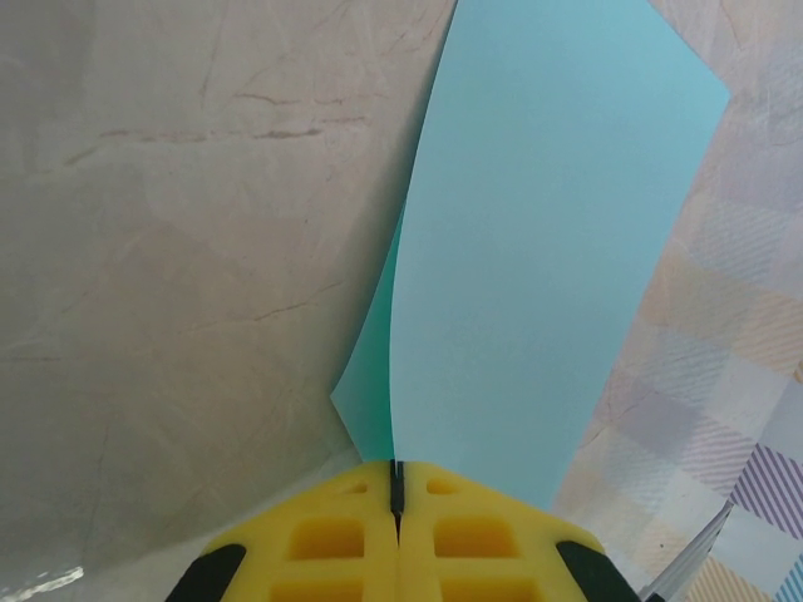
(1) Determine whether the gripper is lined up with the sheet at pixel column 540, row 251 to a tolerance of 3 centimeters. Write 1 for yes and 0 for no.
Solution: 0
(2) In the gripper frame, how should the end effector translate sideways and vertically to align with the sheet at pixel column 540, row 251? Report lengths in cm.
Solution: right 3.4, up 3.2
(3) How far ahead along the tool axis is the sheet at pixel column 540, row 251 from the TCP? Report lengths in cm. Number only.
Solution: 4.4
